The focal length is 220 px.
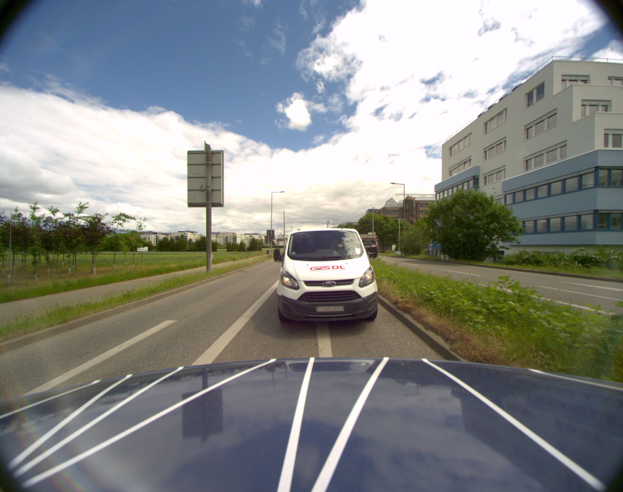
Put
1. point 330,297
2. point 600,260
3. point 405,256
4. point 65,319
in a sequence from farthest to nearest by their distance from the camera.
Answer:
1. point 405,256
2. point 600,260
3. point 65,319
4. point 330,297

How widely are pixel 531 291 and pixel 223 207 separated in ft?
48.7

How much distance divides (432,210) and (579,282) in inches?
469

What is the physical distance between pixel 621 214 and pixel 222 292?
105 feet

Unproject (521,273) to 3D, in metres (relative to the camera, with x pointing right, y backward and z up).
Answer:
(11.37, -11.91, -1.39)

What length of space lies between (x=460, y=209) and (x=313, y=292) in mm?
17896

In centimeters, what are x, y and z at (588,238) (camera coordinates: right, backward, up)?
(2388, -1895, 83)

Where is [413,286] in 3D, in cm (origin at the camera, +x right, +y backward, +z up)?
(281, -613, -107)

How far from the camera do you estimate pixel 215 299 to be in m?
7.16

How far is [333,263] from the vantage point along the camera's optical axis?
429cm

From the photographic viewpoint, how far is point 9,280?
55.3 feet

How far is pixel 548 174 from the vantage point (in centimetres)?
2213

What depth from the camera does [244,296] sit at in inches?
297

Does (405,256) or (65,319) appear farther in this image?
(405,256)

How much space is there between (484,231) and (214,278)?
2043 centimetres

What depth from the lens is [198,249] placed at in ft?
229

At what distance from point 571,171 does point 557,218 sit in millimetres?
4264

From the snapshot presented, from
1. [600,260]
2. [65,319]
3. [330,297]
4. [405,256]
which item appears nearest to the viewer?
[330,297]

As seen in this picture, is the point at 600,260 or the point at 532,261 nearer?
the point at 600,260

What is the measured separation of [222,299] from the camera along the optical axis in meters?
7.20

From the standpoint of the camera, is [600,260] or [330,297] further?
[600,260]

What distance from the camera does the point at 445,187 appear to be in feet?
128

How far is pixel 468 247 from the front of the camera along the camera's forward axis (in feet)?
56.0
